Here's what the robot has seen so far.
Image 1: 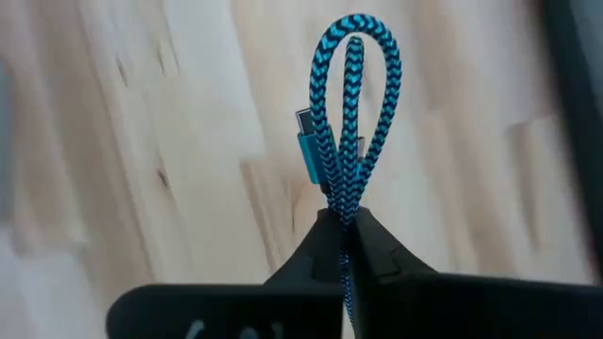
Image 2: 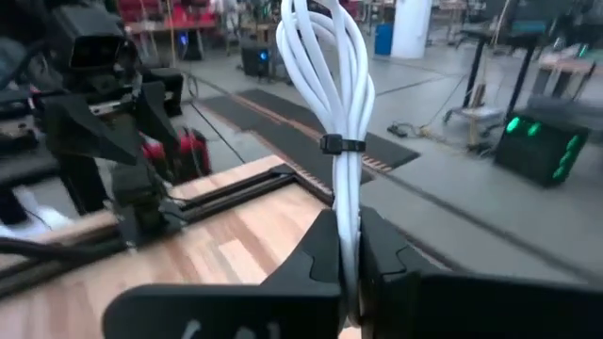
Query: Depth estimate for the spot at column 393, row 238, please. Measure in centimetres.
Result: 7.9 cm
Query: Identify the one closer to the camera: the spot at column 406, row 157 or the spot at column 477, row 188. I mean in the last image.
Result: the spot at column 477, row 188
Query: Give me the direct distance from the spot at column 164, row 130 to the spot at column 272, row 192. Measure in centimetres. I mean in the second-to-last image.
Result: 8.8 cm
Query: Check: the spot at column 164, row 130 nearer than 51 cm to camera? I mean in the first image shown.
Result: yes
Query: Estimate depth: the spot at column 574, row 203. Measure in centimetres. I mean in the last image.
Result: 214.6 cm
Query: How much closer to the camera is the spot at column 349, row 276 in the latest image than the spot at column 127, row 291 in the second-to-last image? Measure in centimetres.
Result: 12.5 cm
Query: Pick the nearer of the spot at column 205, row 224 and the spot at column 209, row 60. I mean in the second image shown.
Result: the spot at column 205, row 224
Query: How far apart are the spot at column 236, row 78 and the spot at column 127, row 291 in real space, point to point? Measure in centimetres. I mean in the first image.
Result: 16.7 cm
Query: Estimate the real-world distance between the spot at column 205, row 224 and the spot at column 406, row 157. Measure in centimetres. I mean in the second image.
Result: 248.3 cm
